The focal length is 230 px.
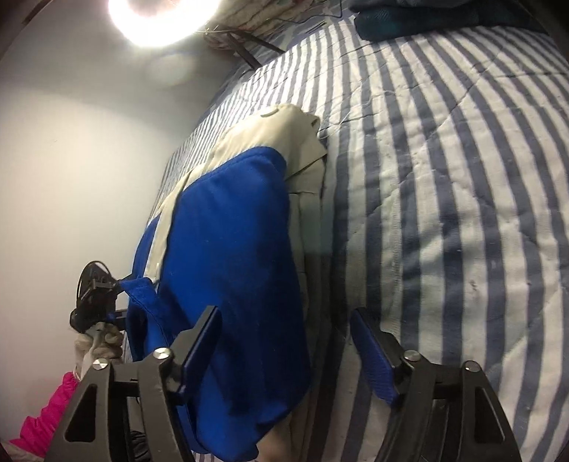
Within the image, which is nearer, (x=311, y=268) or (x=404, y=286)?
(x=404, y=286)

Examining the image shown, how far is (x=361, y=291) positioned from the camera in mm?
109

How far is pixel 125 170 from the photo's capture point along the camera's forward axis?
600 millimetres

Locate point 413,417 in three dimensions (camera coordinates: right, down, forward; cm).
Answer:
(3.5, 4.8, 3.7)

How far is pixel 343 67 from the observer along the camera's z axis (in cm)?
20.0

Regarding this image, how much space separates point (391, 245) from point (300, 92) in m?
0.221

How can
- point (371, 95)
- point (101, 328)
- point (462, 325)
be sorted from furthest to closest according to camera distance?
point (101, 328)
point (371, 95)
point (462, 325)

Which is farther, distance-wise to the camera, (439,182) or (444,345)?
(439,182)

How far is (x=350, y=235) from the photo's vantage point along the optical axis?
125 millimetres

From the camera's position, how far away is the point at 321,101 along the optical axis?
20.0cm

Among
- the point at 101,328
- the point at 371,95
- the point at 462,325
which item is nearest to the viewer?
the point at 462,325

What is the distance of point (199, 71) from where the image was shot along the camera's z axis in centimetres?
83.1

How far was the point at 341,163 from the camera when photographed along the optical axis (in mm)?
151

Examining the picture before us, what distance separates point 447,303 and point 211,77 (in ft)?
3.901

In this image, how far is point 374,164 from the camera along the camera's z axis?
0.432 feet

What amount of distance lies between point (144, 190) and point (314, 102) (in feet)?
2.174

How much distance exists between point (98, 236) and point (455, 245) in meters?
0.773

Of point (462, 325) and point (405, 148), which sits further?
point (405, 148)

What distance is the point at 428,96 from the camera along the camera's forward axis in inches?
4.39

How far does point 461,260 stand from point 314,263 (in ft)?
0.272

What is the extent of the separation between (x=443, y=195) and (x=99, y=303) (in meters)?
0.451

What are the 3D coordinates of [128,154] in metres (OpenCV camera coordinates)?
(-0.523, -0.270, 0.608)

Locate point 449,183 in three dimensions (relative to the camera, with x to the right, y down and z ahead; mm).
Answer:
(82, -25, 91)
